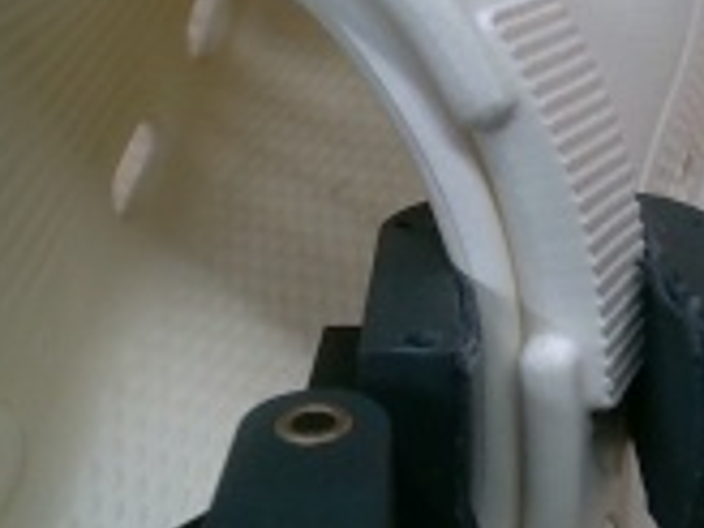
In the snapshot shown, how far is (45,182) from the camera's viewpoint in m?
0.14

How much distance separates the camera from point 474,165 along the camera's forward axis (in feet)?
0.28

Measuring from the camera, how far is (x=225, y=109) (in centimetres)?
17.9

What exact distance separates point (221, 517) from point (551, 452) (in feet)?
0.11

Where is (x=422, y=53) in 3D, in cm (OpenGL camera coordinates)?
(0.6, 1.9, -8.1)

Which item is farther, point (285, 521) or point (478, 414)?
point (478, 414)

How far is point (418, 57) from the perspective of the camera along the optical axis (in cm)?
8.3

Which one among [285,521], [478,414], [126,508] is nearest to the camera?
[285,521]

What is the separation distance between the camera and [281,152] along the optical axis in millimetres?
182

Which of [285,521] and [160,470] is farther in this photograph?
[160,470]

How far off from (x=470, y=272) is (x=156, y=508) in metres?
0.10

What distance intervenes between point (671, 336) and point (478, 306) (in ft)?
0.06

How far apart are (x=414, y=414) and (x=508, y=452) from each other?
0.01 meters

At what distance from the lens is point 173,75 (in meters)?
0.17

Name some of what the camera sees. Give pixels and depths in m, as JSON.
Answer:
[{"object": "ribbed strap", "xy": [573, 182], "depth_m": 0.082}]

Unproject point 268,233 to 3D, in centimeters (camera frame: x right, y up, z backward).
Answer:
(-1.5, 0.6, -18.0)

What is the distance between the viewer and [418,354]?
0.247ft

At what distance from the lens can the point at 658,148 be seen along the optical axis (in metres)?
0.11
